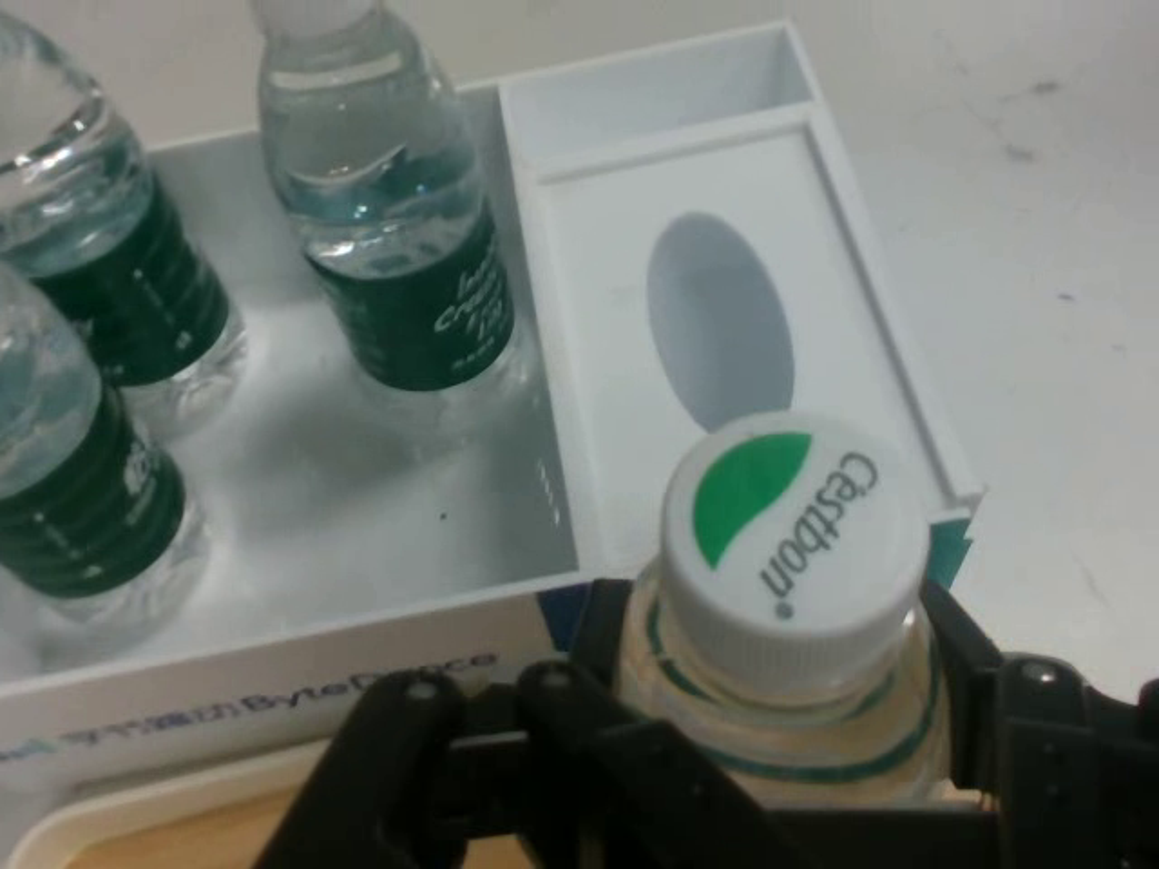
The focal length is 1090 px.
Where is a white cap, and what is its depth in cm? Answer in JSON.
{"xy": [794, 533], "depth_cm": 13.9}
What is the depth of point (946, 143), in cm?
45.4
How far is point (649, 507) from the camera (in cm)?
30.0
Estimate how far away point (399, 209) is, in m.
0.307
